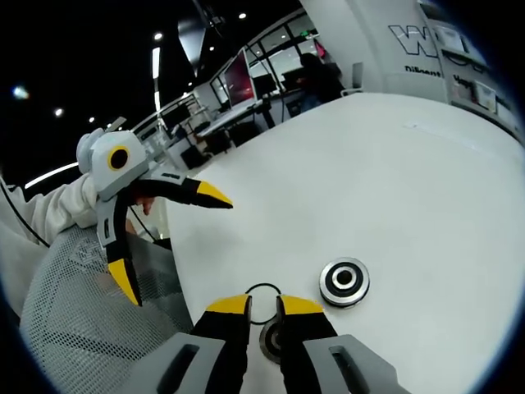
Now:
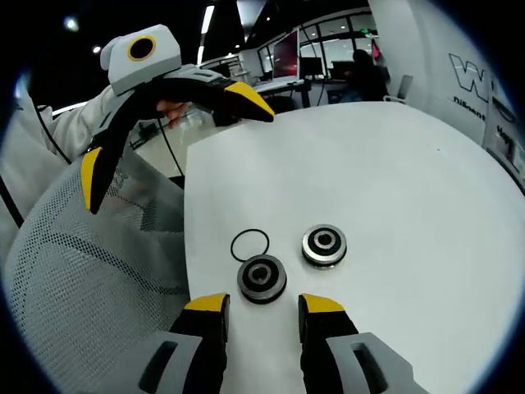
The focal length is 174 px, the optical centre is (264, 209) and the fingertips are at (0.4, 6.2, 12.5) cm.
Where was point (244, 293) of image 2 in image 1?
[267, 356]
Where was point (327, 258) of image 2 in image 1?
[352, 297]
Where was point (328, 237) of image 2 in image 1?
[347, 274]
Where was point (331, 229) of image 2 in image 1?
[348, 262]
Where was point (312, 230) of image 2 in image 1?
[328, 269]
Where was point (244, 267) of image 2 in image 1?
[265, 333]
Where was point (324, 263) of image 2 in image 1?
[349, 303]
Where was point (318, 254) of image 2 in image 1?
[341, 296]
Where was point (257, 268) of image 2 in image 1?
[278, 334]
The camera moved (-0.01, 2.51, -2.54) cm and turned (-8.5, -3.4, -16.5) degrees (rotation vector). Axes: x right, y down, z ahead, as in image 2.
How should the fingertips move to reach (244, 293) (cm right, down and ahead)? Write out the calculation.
Match in image 1: (267, 356)
Lens distortion: too large to triangulate
Depth ≈ 13.8 cm
Right of the camera ≈ -1.8 cm
Down from the camera ≈ 7.3 cm
Offset = (right, down, depth) - fingertips = (-1.8, 7.3, 13.8) - (0.4, 6.2, 12.5) = (-2.2, 1.1, 1.3) cm
Is that point where the fingertips would close? maybe
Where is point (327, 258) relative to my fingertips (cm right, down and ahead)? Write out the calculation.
Match in image 1: (352, 297)
Lens distortion: too large to triangulate
Depth ≈ 13.9 cm
Right of the camera ≈ 5.5 cm
Down from the camera ≈ 4.2 cm
Offset = (right, down, depth) - fingertips = (5.5, 4.2, 13.9) - (0.4, 6.2, 12.5) = (5.1, -2.0, 1.4) cm
Is that point where the fingertips would close? no
